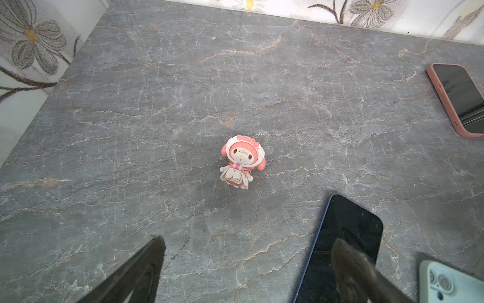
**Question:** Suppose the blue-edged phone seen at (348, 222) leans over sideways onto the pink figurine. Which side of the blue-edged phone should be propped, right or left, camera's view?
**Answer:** left

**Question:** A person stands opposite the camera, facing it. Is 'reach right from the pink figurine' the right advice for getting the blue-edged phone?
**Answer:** no

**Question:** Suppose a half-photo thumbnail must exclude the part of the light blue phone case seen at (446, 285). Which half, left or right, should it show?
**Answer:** left

